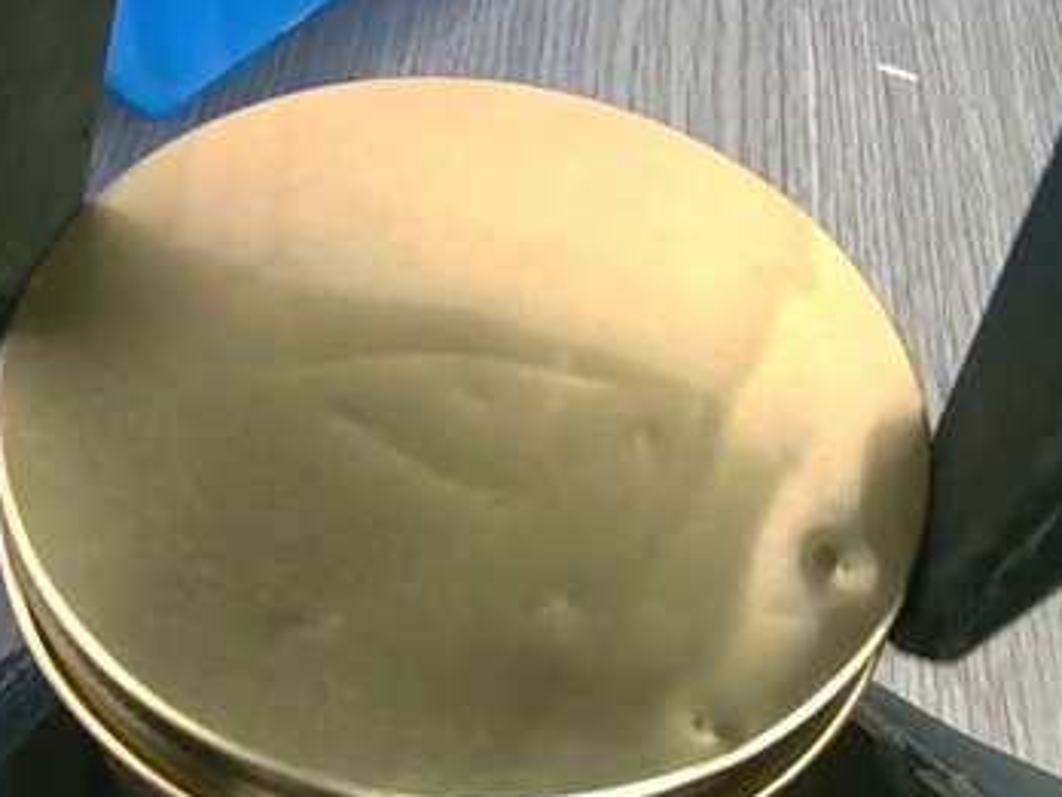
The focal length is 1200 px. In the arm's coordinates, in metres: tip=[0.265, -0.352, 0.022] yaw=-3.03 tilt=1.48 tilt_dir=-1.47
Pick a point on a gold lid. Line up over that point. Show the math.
Gold lid: at (459, 447)
Spot straight below the gripper: (445, 663)
Error right in the image ≈ -0.003 m
Error up in the image ≈ -0.010 m (measured in the arm's xy plane; from this camera angle, the point appears above the landing spot)
Image right, in the arm's axes = (cos(yaw), sin(yaw)) = (cos(-3.03), sin(-3.03)) = (-0.994, -0.111)
Image up, in the arm's axes = (-sin(yaw), cos(yaw)) = (0.111, -0.994)
Move = error right * image right + error up * image up = -0.003 * (-0.994, -0.111) + (-0.010) * (0.111, -0.994) = (0.002, 0.010) m
Target = tip + move = (0.265, -0.352) + (0.002, 0.010) = (0.267, -0.342) m
Length of the move = sqrt(0.002^2 + 0.010^2) = 0.010 m
Lined up before moving (within 0.02 m)? 0.010 < 0.02, so yes
